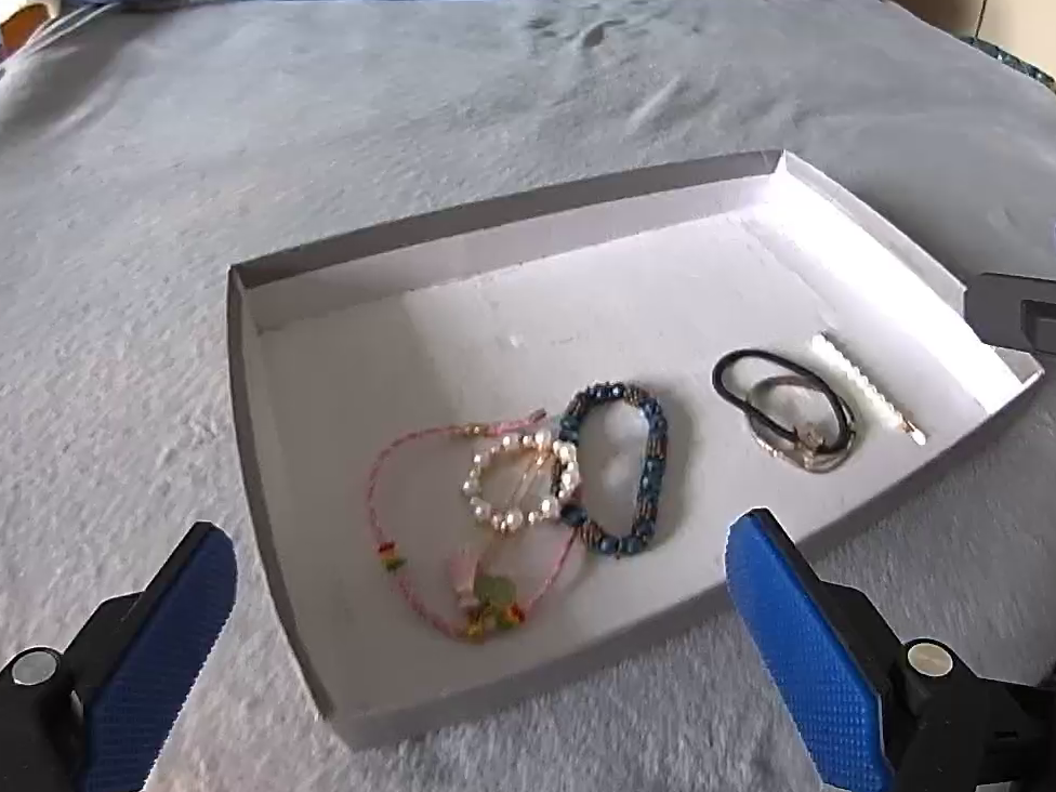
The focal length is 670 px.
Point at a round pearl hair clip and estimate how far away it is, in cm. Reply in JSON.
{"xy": [540, 444], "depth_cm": 22.3}
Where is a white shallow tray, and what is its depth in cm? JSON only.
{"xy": [480, 312], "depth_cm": 28.5}
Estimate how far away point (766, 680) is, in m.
0.165
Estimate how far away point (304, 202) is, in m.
0.362
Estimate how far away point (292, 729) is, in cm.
15.8
